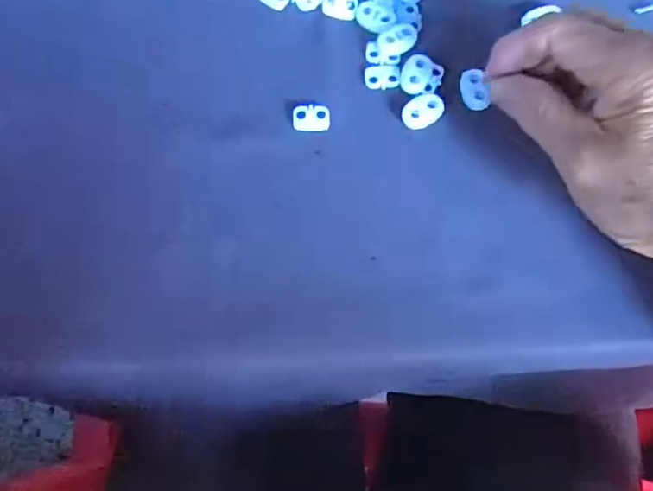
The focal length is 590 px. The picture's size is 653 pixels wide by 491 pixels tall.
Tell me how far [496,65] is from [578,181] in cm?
6.6

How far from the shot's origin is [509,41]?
263mm

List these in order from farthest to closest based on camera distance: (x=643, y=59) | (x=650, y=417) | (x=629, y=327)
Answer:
(x=650, y=417), (x=629, y=327), (x=643, y=59)

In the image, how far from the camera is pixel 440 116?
0.998ft

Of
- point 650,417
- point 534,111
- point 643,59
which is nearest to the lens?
point 643,59

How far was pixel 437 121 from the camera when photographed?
304mm

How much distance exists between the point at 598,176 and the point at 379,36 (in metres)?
0.14

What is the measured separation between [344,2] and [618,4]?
15.2 cm

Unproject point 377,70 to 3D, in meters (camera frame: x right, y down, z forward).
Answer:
(0.027, -0.092, 0.312)

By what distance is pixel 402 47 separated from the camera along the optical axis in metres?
0.31

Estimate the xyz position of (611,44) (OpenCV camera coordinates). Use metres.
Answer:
(0.112, -0.079, 0.232)

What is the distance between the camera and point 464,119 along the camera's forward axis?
30.5 centimetres

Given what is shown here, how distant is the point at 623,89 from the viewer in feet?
0.75

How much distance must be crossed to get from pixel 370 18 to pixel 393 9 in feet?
0.05

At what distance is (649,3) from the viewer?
324mm

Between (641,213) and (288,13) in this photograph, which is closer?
(641,213)

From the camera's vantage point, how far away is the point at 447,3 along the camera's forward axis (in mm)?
326

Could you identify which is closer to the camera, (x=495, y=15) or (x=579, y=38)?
(x=579, y=38)

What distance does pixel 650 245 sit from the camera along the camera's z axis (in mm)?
237

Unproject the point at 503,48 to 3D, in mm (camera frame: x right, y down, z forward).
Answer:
(80, -88, 266)

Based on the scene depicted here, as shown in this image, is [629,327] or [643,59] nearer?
[643,59]

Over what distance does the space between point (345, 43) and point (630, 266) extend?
0.602 ft

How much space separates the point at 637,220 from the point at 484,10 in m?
0.15
